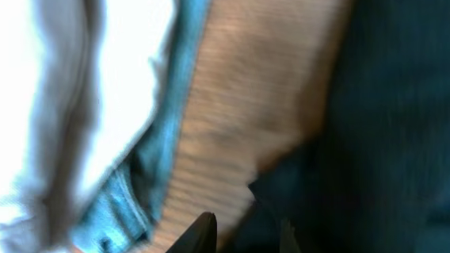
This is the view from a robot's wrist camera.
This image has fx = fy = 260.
TCP approach offset of the black garment at (387, 189): 2 centimetres
the black garment at (387, 189) left/right of gripper: right
